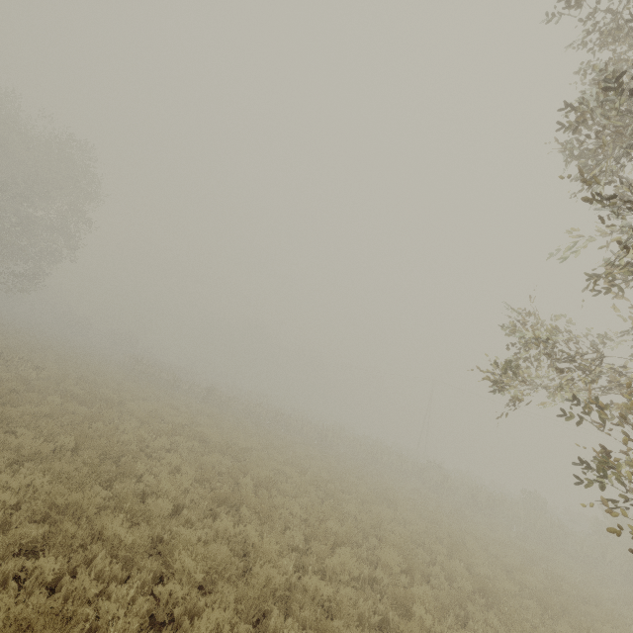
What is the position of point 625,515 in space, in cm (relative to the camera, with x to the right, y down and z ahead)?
(326, 210, 334)

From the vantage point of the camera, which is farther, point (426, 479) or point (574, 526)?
point (574, 526)

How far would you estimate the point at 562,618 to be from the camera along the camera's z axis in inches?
364

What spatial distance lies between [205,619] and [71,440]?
644 cm

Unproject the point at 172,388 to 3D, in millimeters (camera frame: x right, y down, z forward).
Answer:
(-11900, 5930, 26172)

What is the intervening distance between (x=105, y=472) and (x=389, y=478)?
58.7 feet

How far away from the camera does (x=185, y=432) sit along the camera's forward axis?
1348 cm

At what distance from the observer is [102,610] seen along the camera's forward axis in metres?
4.04

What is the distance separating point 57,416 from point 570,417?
13.4 meters

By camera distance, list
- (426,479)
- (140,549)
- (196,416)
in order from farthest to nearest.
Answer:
(426,479)
(196,416)
(140,549)

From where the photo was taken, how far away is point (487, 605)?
8.42m

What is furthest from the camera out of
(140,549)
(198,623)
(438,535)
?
(438,535)

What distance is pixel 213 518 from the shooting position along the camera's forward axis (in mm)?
7902

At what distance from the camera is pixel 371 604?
20.7 ft

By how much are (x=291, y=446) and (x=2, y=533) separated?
16.0 metres

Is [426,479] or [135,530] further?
[426,479]

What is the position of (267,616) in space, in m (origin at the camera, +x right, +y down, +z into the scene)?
(-0.83, 5.09, 5.37)

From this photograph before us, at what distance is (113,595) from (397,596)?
5319 mm

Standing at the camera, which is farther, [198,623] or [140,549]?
[140,549]

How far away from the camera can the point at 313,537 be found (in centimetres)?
815

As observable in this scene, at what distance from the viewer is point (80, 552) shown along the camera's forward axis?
4.91 m
